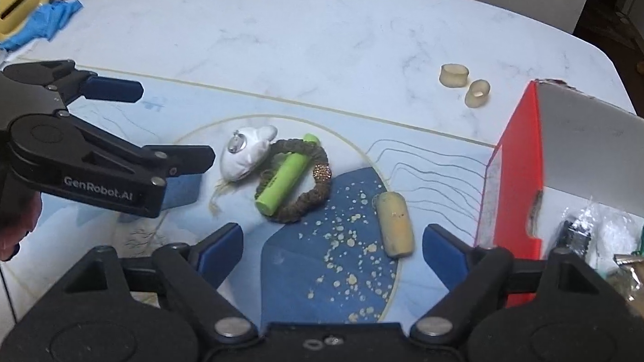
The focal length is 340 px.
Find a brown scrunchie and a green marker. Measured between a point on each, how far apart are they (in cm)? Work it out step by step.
Brown scrunchie: pixel (308, 201), depth ~ 26.4 cm
Green marker: pixel (295, 164), depth ~ 27.6 cm
Difference across the image ~ 3.1 cm
Depth difference = 27.6 - 26.4 = 1.2 cm
Distance = sqrt(difference across the image**2 + depth difference**2) = sqrt(3.1**2 + 1.2**2) = 3.3 cm
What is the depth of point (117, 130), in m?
0.329
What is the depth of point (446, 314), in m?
0.061
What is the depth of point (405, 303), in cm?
22.7
